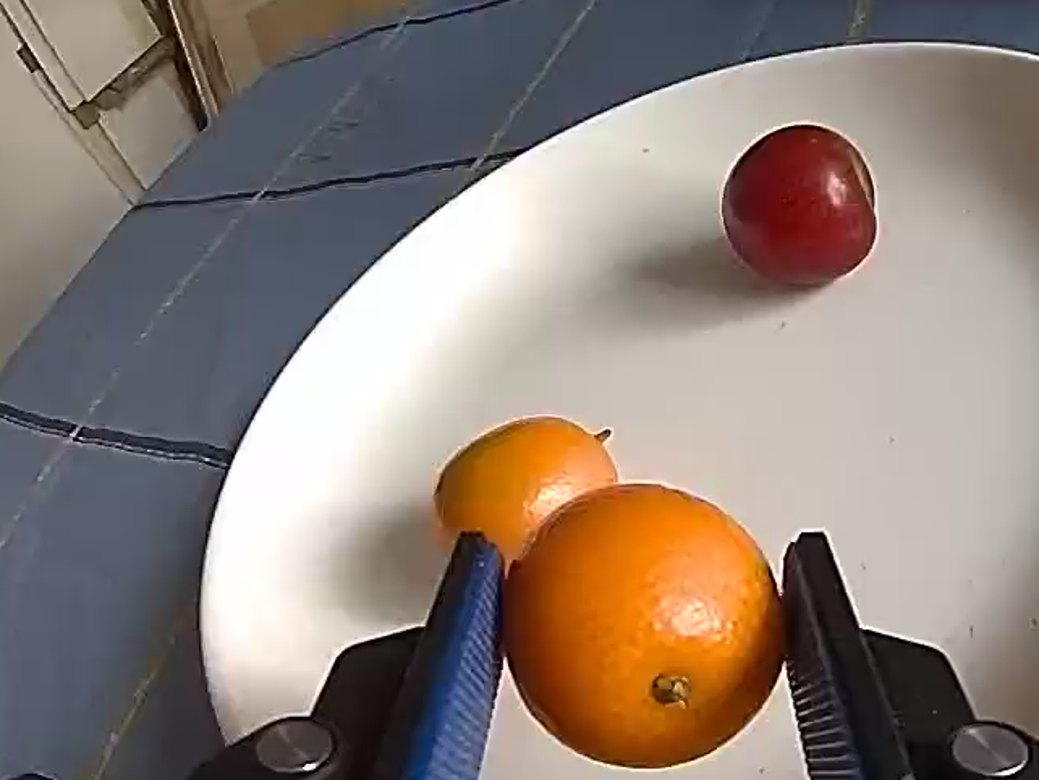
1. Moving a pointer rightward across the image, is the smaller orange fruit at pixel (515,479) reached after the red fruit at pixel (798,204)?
no
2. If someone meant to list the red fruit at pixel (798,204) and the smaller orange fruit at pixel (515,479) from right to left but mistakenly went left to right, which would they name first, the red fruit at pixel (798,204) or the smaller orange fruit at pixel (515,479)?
the smaller orange fruit
